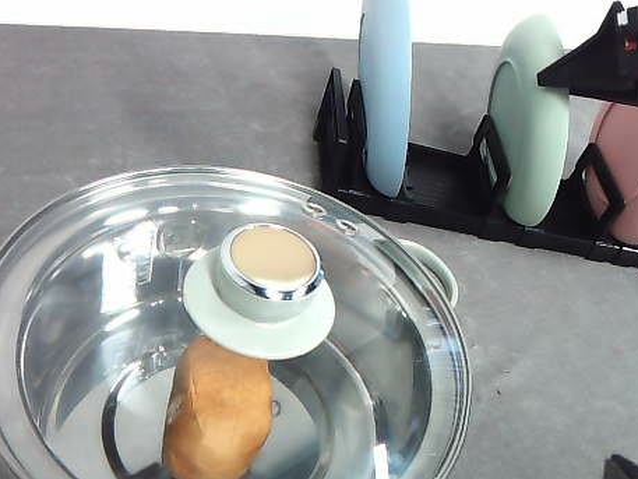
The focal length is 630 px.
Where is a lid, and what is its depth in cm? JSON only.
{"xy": [81, 327], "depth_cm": 35.8}
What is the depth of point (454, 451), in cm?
32.5
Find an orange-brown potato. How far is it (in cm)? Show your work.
Pixel: (218, 422)
Endpoints: (168, 405), (269, 426)
Size in the image = √((269 − 168)² + (426 − 405)²) = 103 px
Physical size ≈ 5.7 cm
Distance = focal length × physical size / size in the image = 630 × 5.7 / 103 = 34.9 cm
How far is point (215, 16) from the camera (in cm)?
75.5
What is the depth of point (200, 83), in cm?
68.8
